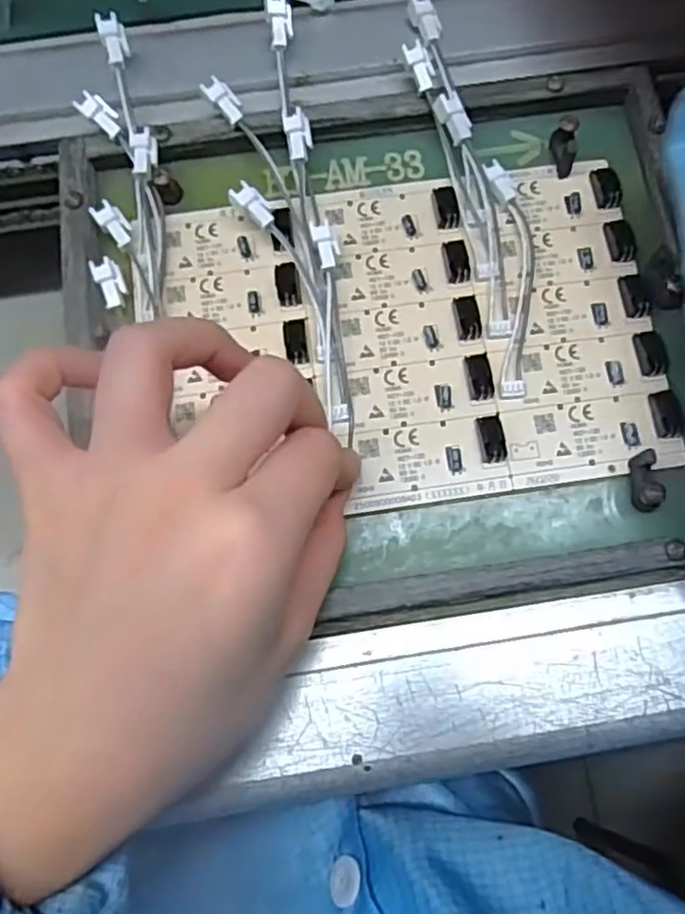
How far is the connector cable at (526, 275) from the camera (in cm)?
26.7
